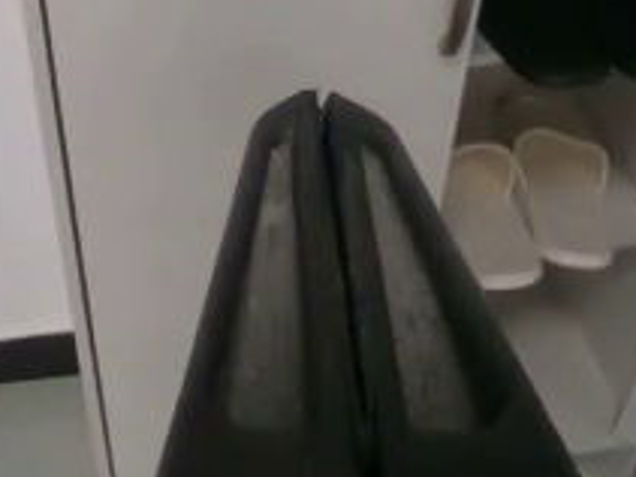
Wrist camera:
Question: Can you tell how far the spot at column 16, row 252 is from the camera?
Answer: Approximately 100 cm

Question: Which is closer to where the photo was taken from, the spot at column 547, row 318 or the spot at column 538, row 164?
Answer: The spot at column 538, row 164

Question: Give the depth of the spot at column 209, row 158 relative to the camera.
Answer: Approximately 59 cm

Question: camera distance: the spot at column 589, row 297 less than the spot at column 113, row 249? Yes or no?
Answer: No

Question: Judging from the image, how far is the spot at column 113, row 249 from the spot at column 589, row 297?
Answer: Approximately 57 cm

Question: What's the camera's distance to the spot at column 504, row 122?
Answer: Approximately 95 cm

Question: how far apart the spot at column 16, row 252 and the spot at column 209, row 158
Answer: Approximately 48 cm

